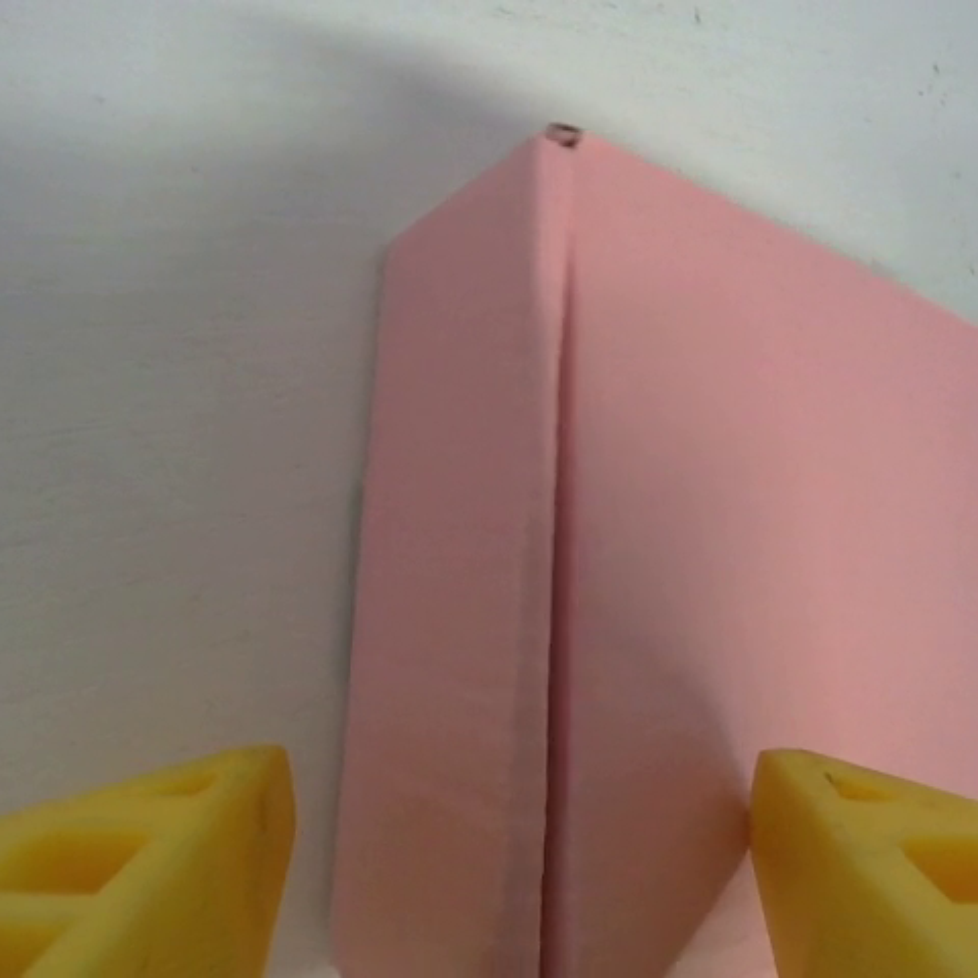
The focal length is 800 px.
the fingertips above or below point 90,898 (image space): above
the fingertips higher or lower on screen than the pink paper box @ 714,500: lower
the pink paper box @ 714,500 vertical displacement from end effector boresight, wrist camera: up: 28 mm
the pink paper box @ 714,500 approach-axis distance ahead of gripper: 18 mm
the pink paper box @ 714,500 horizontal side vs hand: right
